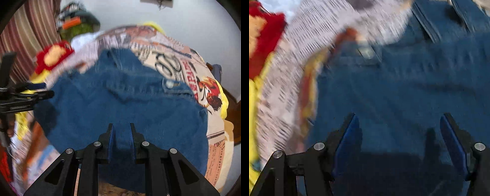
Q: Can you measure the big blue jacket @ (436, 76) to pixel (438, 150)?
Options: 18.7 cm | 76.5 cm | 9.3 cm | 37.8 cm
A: 9.3 cm
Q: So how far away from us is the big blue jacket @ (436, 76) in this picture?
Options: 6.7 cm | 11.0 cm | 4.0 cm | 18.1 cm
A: 18.1 cm
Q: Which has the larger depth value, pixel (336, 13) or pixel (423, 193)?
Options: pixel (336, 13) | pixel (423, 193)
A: pixel (336, 13)
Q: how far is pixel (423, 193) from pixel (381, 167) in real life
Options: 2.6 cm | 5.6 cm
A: 5.6 cm
